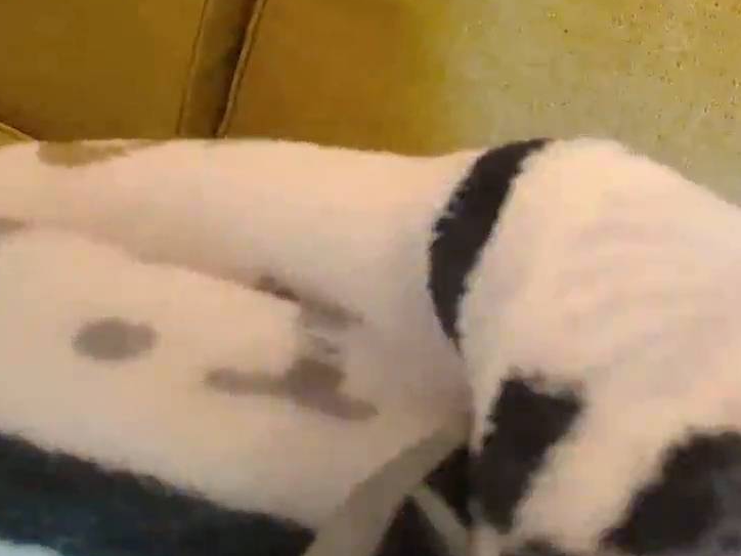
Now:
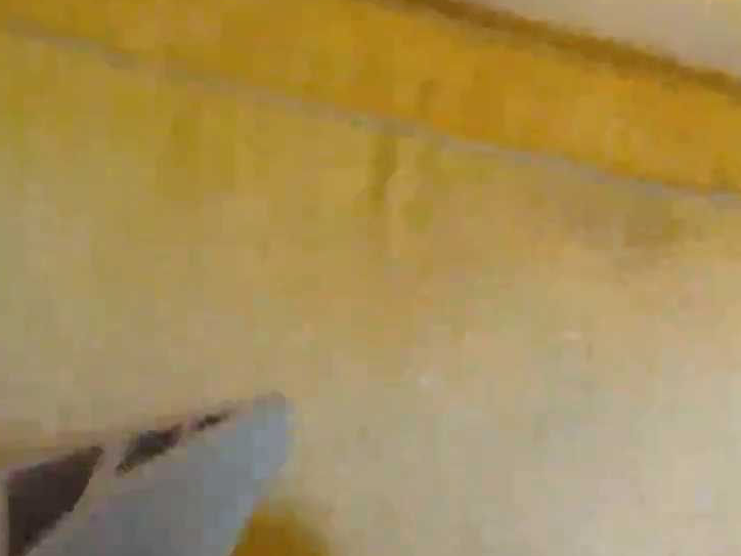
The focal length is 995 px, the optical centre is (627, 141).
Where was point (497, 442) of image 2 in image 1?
out of view
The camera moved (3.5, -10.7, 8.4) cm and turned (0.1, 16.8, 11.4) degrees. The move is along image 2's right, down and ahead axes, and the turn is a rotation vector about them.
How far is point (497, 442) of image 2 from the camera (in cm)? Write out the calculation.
In image 1: out of view, so can't triangulate
Depth ≈ 52.2 cm
